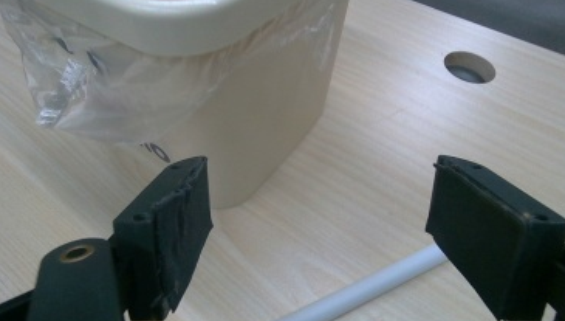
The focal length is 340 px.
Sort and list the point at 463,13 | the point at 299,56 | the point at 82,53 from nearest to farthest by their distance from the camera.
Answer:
the point at 82,53
the point at 299,56
the point at 463,13

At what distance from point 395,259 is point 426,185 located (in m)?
0.06

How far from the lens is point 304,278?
204 millimetres

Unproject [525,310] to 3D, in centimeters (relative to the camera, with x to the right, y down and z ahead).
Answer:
(5.1, 3.1, 7.0)

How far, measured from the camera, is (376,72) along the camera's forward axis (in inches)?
12.32

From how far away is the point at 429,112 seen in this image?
28.5 centimetres

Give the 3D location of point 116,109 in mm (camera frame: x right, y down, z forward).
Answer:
(-74, -23, 150)

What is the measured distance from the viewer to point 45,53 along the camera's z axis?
0.527ft

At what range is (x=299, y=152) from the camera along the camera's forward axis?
0.26m

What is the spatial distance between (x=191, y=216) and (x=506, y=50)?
1.262 feet

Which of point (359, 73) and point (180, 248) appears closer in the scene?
point (180, 248)

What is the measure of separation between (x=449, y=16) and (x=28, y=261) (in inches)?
17.59

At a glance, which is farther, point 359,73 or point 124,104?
point 359,73

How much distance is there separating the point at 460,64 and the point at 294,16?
0.26m

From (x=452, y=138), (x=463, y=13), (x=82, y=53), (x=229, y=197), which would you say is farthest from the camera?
(x=463, y=13)

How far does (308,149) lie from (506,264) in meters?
0.19

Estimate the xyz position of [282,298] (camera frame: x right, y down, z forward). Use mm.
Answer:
(0, 80, 197)

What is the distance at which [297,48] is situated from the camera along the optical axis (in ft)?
0.58

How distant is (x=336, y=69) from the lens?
31.4 centimetres

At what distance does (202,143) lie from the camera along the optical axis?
0.17 meters

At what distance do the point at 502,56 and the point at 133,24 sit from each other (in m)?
0.36

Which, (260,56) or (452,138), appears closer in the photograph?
(260,56)

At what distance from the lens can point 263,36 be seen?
0.14 meters
